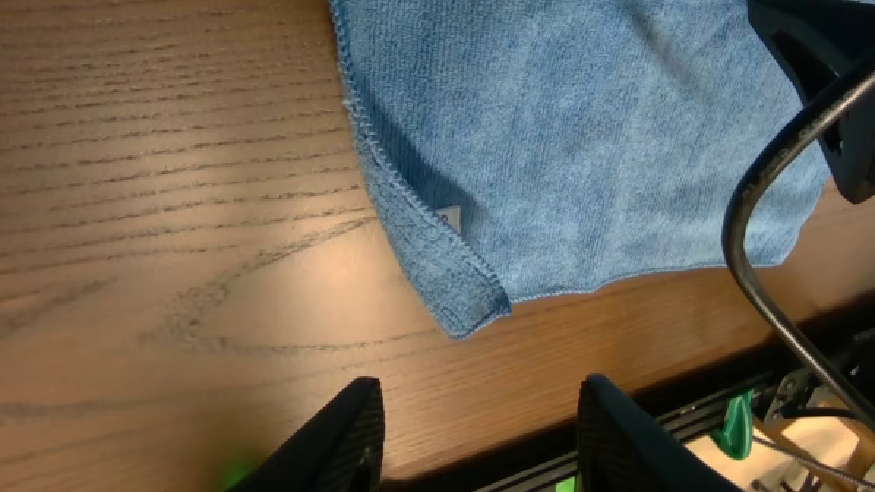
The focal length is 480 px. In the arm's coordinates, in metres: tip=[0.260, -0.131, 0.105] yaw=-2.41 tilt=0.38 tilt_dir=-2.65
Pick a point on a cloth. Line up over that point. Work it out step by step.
Cloth: pixel (587, 126)
Going straight down, the gripper lands at: (373, 192)
Error right in the image ≈ 0.099 m
Error up in the image ≈ 0.008 m
Image right, in the arm's axes = (cos(yaw), sin(yaw)) = (cos(-2.41), sin(-2.41)) = (-0.744, -0.668)
Image up, in the arm's axes = (-sin(yaw), cos(yaw)) = (0.668, -0.744)
Move = error right * image right + error up * image up = 0.099 * (-0.744, -0.668) + 0.008 * (0.668, -0.744) = (-0.068, -0.072) m
Target = tip + move = (0.260, -0.131) + (-0.068, -0.072) = (0.192, -0.203) m
Length of the move = sqrt((-0.068)^2 + (-0.072)^2) = 0.099 m
Lined up already (within 0.02 m)? 0.099 >= 0.02, so no
